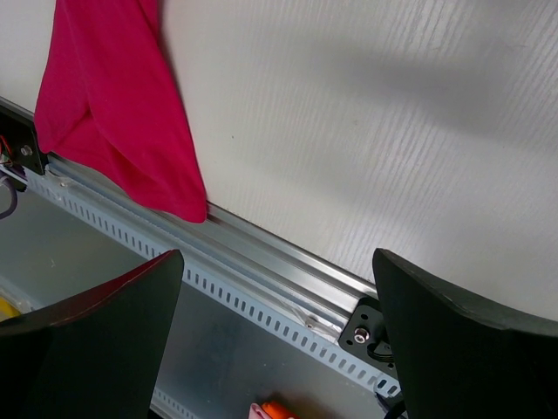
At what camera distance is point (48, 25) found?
31.3 cm

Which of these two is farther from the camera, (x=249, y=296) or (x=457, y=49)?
(x=249, y=296)

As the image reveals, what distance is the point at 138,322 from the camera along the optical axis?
10.0cm

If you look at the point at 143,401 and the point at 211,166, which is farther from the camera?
the point at 211,166

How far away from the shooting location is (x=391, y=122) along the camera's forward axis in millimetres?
217

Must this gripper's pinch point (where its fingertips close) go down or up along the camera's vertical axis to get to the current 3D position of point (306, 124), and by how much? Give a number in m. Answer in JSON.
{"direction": "up", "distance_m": 0.082}

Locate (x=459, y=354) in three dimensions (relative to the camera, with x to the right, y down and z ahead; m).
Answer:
(0.041, 0.032, 0.077)

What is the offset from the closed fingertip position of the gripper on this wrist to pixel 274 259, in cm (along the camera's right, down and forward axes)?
(-0.4, 2.5, 17.3)

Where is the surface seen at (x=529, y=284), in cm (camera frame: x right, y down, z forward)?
(16.8, 4.7, 22.7)

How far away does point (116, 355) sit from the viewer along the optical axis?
88mm

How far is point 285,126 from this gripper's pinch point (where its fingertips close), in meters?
0.131

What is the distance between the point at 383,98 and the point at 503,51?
64mm

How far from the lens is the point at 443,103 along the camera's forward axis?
0.198m

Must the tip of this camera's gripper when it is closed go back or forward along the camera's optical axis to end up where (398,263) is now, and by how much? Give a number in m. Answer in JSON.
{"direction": "back", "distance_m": 0.028}

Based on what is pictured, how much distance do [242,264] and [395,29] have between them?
9.58 inches

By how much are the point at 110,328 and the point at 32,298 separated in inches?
31.71

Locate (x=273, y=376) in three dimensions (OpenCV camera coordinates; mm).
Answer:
(-8, 201, 419)

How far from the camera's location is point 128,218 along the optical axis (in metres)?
0.400

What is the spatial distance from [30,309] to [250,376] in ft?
1.988

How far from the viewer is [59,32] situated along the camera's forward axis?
11.67 inches

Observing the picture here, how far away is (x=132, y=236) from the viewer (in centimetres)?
41.4

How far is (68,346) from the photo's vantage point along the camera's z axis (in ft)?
0.224

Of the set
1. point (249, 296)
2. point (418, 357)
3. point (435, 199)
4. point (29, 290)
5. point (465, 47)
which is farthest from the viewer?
point (29, 290)

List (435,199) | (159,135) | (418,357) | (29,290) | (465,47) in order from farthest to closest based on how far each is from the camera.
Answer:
(29,290), (159,135), (435,199), (465,47), (418,357)

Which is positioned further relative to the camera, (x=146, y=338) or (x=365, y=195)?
(x=365, y=195)

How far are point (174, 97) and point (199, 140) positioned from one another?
0.039 metres

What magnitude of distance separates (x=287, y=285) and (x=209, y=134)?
158 mm
